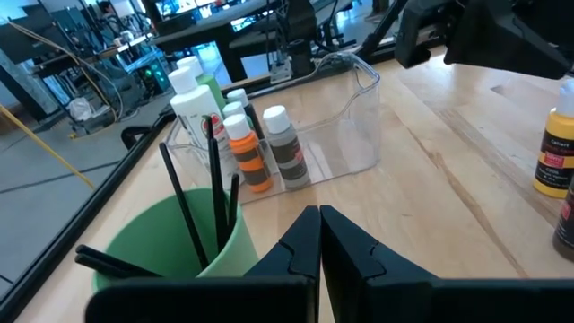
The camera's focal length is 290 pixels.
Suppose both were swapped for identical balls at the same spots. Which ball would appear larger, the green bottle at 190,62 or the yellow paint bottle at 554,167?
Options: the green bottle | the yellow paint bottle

the yellow paint bottle

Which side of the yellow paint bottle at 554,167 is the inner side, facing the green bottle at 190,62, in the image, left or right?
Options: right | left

left

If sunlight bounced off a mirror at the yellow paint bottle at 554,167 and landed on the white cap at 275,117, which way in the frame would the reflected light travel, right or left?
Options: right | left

left

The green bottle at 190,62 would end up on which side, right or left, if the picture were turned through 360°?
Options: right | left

left

